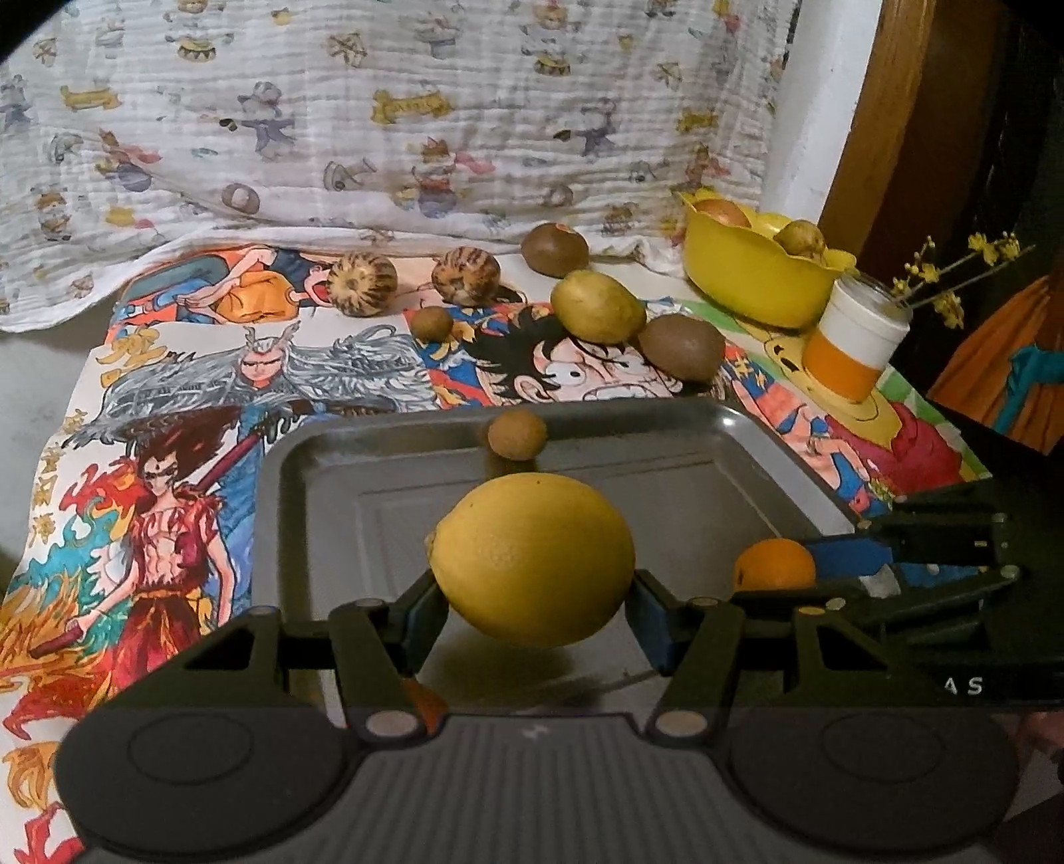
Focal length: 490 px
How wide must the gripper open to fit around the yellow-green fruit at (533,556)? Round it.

~5 centimetres

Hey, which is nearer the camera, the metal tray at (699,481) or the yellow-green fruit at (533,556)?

The yellow-green fruit

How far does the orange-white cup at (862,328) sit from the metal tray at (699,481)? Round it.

~24 centimetres

